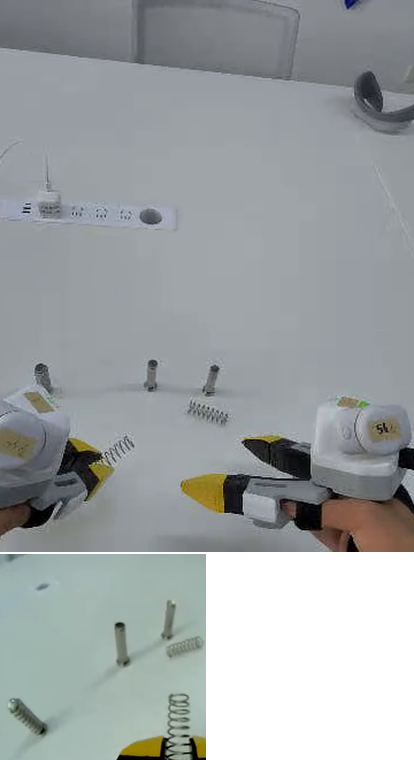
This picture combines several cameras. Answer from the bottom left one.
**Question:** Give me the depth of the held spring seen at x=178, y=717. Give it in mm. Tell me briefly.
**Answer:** It's roughly 168 millimeters from the lens.

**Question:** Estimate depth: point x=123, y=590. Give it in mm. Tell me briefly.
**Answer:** About 359 millimeters from the camera.

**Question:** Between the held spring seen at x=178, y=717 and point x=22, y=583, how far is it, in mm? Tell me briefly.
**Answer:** Looks like 533 millimeters.

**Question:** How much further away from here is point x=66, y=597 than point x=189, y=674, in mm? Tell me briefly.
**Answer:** By about 170 millimeters.

